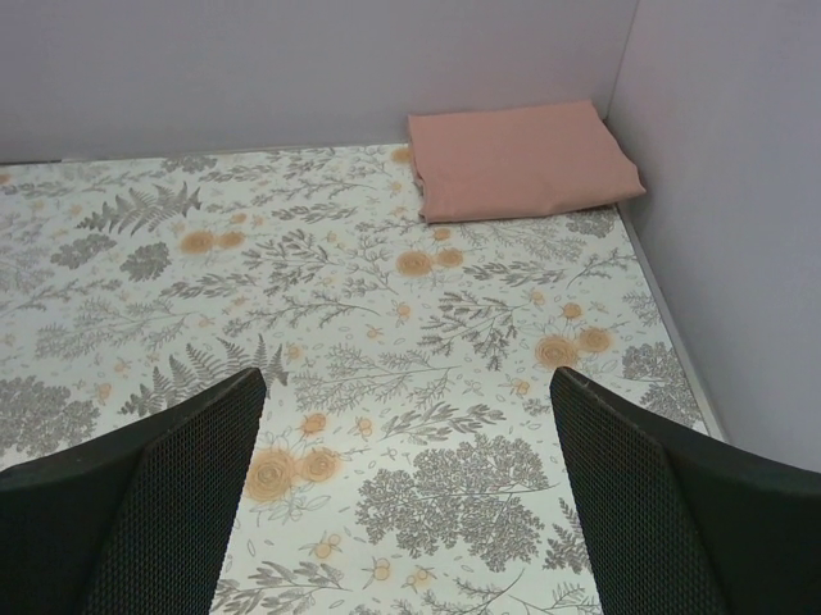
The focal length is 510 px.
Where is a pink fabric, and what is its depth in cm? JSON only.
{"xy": [534, 160], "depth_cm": 62.4}
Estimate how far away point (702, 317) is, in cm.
47.0
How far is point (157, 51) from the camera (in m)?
0.618
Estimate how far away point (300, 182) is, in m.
0.659
